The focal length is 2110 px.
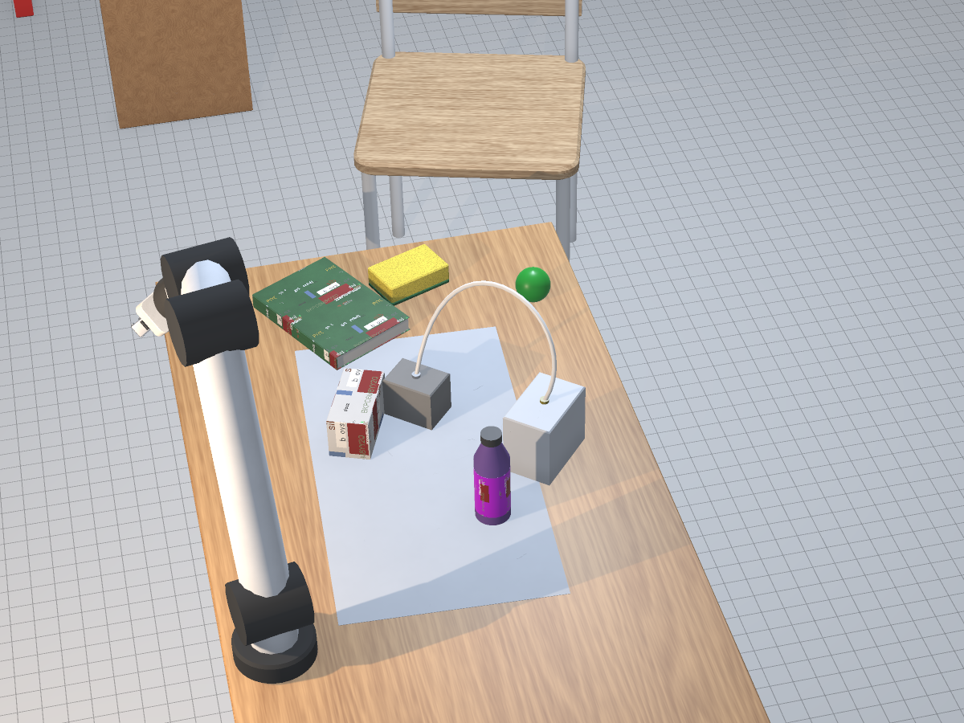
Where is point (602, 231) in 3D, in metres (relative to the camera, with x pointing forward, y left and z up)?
(4.668, -0.268, 0.287)

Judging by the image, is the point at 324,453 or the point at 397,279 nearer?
the point at 324,453

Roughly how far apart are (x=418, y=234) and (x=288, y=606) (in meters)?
2.05

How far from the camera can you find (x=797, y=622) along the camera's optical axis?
3.75 metres

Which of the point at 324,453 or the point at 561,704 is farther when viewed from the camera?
the point at 324,453

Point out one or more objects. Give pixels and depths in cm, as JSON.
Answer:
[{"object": "box", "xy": [356, 414], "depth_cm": 307.5}, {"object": "ball", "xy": [533, 283], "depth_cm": 334.3}]

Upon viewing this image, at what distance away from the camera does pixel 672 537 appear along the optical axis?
2963 mm

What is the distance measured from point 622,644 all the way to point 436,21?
2.87 meters

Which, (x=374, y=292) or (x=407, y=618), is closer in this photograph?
(x=407, y=618)

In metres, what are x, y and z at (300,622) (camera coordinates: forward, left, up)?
(2.731, 0.236, -0.337)

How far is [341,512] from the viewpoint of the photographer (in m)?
3.02

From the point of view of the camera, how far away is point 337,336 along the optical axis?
3.28 meters

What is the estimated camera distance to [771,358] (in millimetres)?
4318

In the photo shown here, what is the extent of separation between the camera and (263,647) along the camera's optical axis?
275.7cm

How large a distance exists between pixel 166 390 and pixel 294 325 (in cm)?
103.8

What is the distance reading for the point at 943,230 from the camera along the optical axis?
4.65m

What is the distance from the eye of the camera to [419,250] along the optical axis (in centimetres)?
343.5

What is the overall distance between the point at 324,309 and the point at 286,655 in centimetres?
74.1
